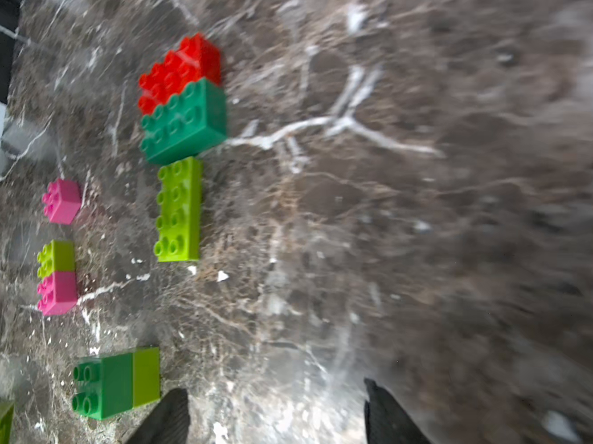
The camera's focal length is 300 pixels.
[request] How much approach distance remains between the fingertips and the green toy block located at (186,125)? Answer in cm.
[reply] Something like 13cm.
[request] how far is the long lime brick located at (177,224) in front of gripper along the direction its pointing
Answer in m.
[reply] Approximately 0.11m.
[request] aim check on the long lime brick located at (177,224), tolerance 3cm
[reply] no
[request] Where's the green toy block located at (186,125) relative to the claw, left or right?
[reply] Hmm, left.
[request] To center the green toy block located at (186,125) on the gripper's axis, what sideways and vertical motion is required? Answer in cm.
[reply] It's 6cm left and 6cm up in the gripper's frame.
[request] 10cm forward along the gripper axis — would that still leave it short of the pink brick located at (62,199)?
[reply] yes
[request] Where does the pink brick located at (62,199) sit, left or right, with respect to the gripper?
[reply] Going by the photo, left.
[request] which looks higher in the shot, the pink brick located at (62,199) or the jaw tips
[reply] The pink brick located at (62,199) is higher in the shot.
